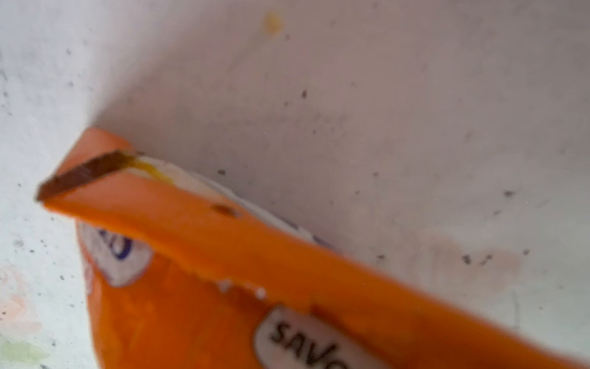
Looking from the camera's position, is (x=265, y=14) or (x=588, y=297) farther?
(x=588, y=297)

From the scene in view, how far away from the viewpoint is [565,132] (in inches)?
3.51

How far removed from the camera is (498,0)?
7.7cm

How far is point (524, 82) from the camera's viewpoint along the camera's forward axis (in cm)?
8.4

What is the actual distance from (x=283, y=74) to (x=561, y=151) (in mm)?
68

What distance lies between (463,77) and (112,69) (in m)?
0.08

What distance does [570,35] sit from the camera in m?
0.08

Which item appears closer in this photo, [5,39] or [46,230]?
[5,39]

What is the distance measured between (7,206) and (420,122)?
4.92 inches

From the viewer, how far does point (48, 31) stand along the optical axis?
0.07 metres

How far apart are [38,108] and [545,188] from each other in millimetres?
133

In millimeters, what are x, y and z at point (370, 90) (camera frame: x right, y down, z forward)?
(16, -19, 84)

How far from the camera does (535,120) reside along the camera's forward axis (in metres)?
0.09

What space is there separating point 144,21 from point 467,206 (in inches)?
3.59

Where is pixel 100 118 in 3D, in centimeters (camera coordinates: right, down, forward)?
(-5.2, -1.6, 8.5)

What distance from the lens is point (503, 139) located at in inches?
3.53

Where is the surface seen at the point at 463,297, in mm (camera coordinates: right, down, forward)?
(53, 35, 114)

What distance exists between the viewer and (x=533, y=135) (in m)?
0.09

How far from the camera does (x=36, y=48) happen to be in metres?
0.08

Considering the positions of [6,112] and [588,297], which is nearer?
[6,112]

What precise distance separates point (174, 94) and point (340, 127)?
0.04 metres
